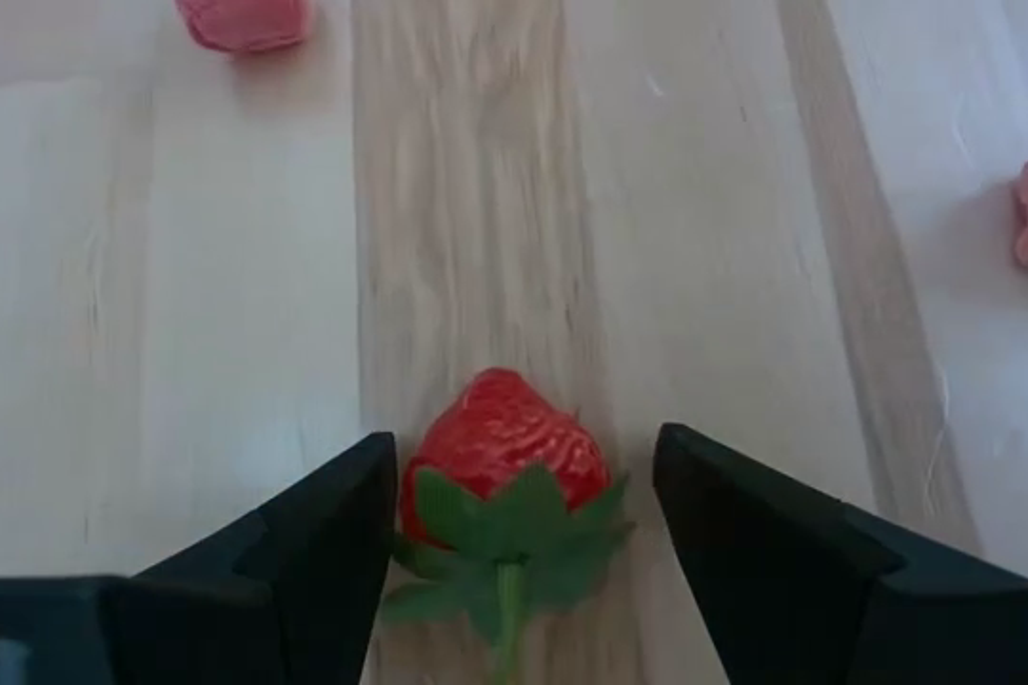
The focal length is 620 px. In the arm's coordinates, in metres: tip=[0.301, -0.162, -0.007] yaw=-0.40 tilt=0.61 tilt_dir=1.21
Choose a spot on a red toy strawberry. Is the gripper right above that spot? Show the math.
Red toy strawberry: pixel (499, 457)
Where the gripper would land: (523, 456)
Gap right in the image ~ -0.004 m
Gap up in the image ~ -0.002 m
Image right, in the arm's axes = (cos(yaw), sin(yaw)) = (cos(-0.40), sin(-0.40)) = (0.921, -0.389)
Image up, in the arm's axes = (-sin(yaw), cos(yaw)) = (0.389, 0.921)
Move = gap right * image right + gap up * image up = -0.004 * (0.921, -0.389) + (-0.002) * (0.389, 0.921) = (-0.004, 0.000) m
New position = tip + move = (0.301, -0.162) + (-0.004, 0.000) = (0.297, -0.162) m
Length of the move = sqrt((-0.004)**2 + 0.000**2) = 0.004 m
Lined up (within 0.02 m)? 0.004 < 0.02, so yes
